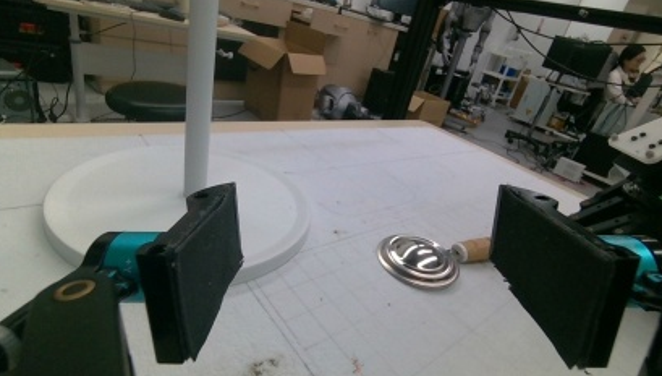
The distance from the camera to the point at (492, 284) is 0.314 m.
Measured in 3D, the distance from the point at (243, 68) to the point at (112, 127) is 2.460 m.
The segment joining the point at (625, 99) and the point at (300, 31) has a length of 2.912 m.
As the crow flies, the point at (492, 367) to the point at (492, 284) is 0.096 m.
The point at (112, 127) lies at roughly 0.424 m from the camera.
